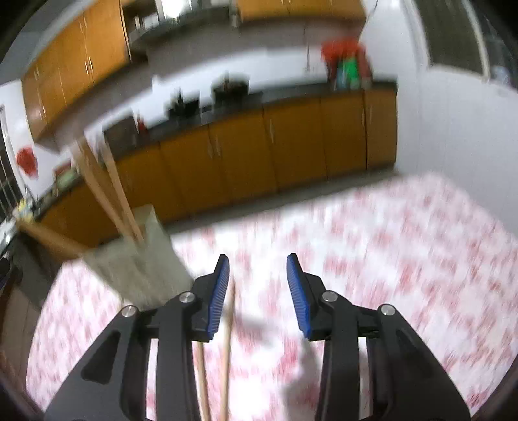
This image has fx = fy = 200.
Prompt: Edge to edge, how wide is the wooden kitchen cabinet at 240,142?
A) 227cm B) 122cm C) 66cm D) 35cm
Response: D

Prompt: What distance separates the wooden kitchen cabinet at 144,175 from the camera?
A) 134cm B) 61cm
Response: A

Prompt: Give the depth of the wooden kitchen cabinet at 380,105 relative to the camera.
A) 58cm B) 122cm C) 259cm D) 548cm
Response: B

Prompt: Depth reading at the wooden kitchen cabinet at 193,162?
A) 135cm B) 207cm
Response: A

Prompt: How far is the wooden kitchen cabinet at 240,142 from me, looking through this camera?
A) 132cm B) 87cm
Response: A

